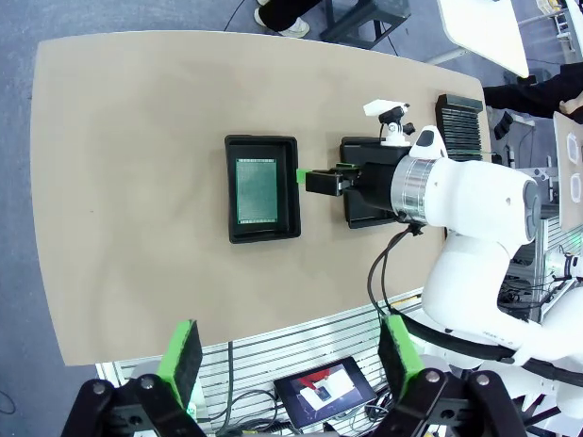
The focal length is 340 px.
Which is the more faraway one, the point at column 126, row 198 or the point at column 437, row 106?

The point at column 437, row 106.

What's the distance to the point at column 87, row 180 from the camera position?

0.498 metres.

The point at column 6, row 140: how much farther than the point at column 61, row 125?

0.568 metres.

Tell me the distance from the viewpoint to the point at column 1, row 168.

1.039 metres.

Compute the depth of the point at column 204, row 316 in camera coordinates.

0.600 metres.

I need the actual distance from the point at column 1, row 168 to the point at column 437, row 106, not the on-screen one.

1.628 metres.

Estimate how far the point at column 126, row 198 lies from the point at column 87, row 180 in the physical scene.

0.078 metres.

how far the point at column 204, row 316 from the point at column 6, row 140

1.242 metres.

